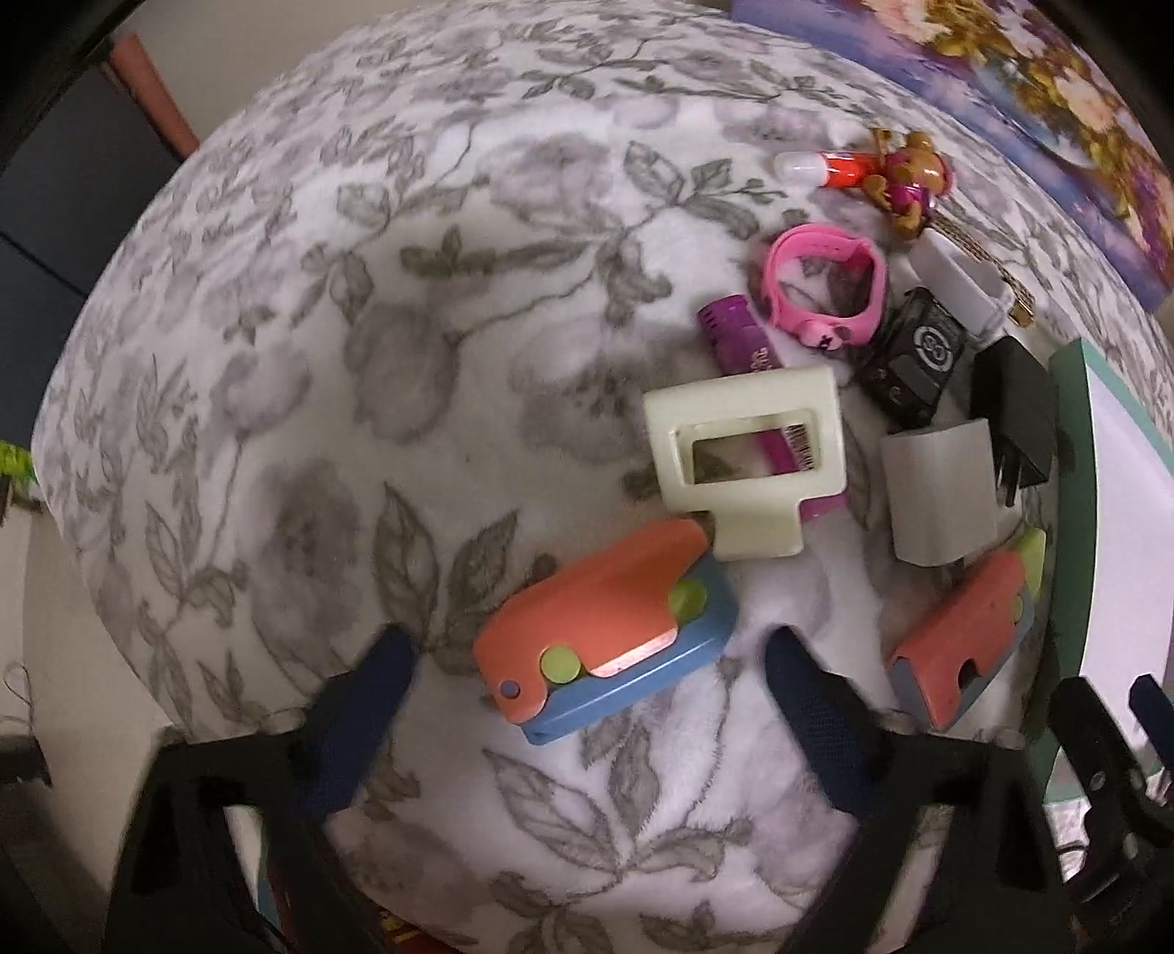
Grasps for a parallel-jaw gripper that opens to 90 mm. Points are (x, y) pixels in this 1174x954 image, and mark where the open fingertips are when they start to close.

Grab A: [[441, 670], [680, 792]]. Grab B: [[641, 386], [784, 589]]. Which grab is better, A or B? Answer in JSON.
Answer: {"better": "B", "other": "slips"}

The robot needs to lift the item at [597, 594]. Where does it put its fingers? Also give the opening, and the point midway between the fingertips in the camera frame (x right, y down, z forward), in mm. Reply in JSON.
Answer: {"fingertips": [[571, 473], [789, 662]], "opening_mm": 88, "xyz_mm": [29, 19, 126]}

